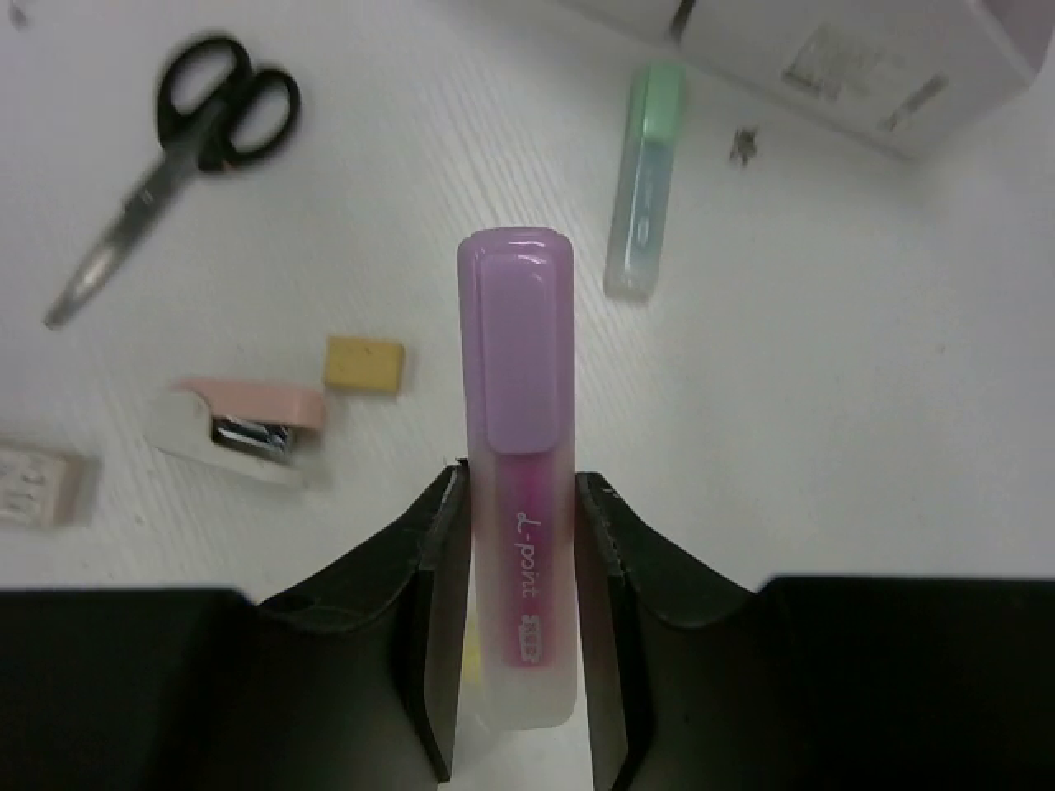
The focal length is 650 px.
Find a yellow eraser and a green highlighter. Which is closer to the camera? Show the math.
Yellow eraser: at (363, 365), depth ≈ 28.1 cm
Green highlighter: at (643, 182), depth ≈ 31.0 cm
Depths: 28.1 < 31.0
Answer: yellow eraser
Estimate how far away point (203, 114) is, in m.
0.299
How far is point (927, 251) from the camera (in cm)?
32.4
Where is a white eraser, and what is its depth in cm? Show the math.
Position in the image: (37, 486)
Endpoints: (28, 525), (42, 448)
Size in the image = sqrt((42 - 28)^2 + (525 - 448)^2) = 78 px
Real size ≈ 3.1 cm
Distance from the camera = focal length * real size / size in the image = 650 * 3.1 / 78 = 25.8 cm
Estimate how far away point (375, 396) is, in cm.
29.0
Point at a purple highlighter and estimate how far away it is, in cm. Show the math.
Position in the image: (518, 478)
Endpoints: (470, 479), (574, 477)
Size in the image = sqrt((574 - 470)^2 + (479 - 477)^2) = 104 px
Real size ≈ 2.1 cm
Distance from the camera = focal length * real size / size in the image = 650 * 2.1 / 104 = 13.1 cm
